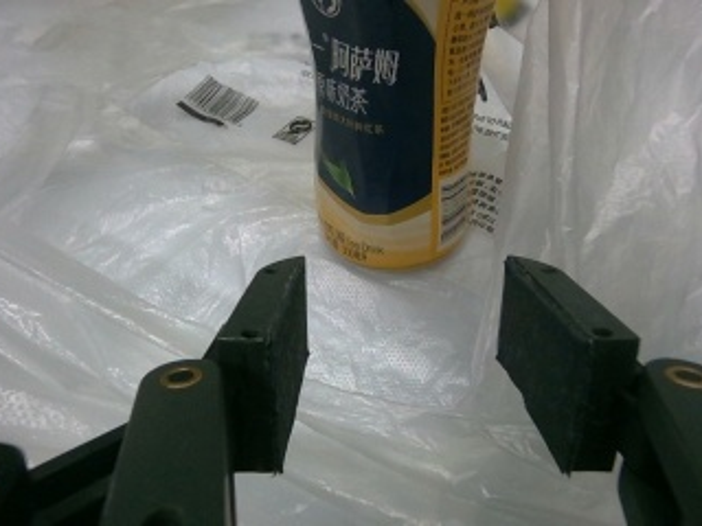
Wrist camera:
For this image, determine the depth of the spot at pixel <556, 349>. 78 millimeters
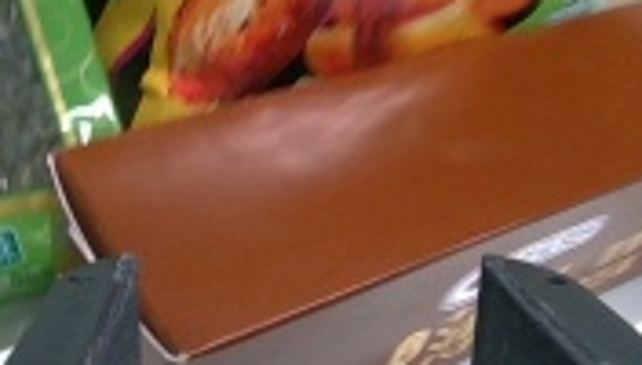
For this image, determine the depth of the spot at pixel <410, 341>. 155 millimeters
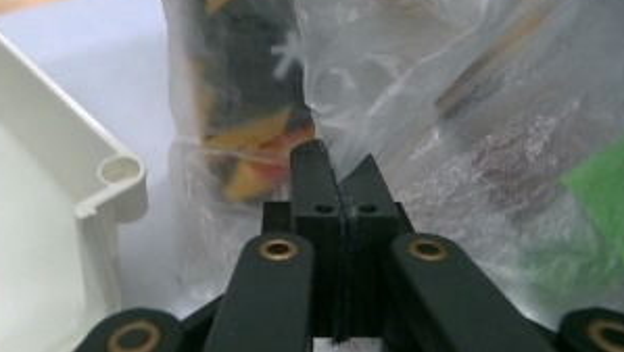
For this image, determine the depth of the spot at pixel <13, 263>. 226 millimeters
